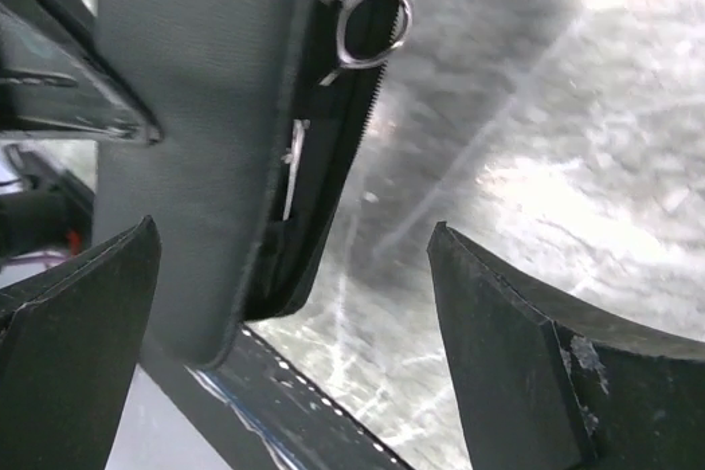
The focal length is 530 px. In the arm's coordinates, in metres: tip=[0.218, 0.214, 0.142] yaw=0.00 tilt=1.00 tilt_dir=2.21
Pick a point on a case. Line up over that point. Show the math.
Case: at (210, 54)
Where the gripper would land: (495, 184)
Offset right in the image ≈ -0.044 m
Offset up in the image ≈ 0.053 m
Image right, in the arm's axes = (cos(yaw), sin(yaw)) = (cos(0.00), sin(0.00)) = (1.000, 0.000)
Image up, in the arm's axes = (-sin(yaw), cos(yaw)) = (0.000, 1.000)
Move = offset right · image right + offset up · image up = -0.044 · (1.000, 0.000) + 0.053 · (0.000, 1.000) = (-0.044, 0.053) m
New position = tip + move = (0.218, 0.214) + (-0.044, 0.053) = (0.174, 0.267) m
Distance to move = √((-0.044)² + 0.053²) = 0.069 m
Already lined up (within 0.02 m)? 0.069 ≥ 0.02, so no
